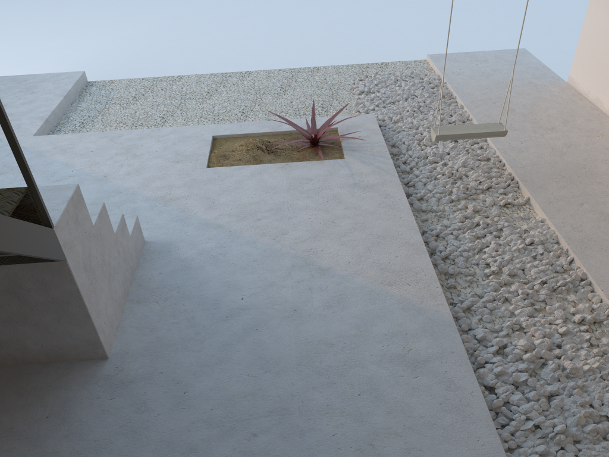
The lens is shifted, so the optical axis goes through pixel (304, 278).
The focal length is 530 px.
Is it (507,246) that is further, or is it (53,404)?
(507,246)

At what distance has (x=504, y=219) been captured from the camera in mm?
3319

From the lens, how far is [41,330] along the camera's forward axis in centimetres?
230

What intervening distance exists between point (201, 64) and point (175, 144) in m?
4.43

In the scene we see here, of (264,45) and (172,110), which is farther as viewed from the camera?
(264,45)

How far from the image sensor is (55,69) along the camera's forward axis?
8.10 meters

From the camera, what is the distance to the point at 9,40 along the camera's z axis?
953 cm

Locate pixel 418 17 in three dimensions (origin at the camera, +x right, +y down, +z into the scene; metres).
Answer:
(2.06, -4.68, 9.44)

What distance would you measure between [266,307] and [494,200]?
1.79 m

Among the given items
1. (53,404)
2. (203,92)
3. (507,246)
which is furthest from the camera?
(203,92)

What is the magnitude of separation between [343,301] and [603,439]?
49.9 inches

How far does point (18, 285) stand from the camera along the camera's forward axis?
7.01ft

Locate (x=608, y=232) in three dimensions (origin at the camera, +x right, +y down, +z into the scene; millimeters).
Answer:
(1802, -268, 3110)

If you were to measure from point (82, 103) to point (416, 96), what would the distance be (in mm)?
3286

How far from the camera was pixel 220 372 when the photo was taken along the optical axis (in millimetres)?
2347

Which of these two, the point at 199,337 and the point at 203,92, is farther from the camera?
the point at 203,92

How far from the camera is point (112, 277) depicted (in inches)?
101

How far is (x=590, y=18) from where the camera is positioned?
4496mm

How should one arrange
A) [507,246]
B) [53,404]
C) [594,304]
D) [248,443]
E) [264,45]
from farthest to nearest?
[264,45] > [507,246] > [594,304] > [53,404] > [248,443]

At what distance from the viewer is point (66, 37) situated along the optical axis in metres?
9.48

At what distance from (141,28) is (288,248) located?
8.53 meters

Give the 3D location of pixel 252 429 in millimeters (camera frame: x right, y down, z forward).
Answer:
(-209, 610, 2113)

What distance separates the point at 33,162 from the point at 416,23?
7.43 metres
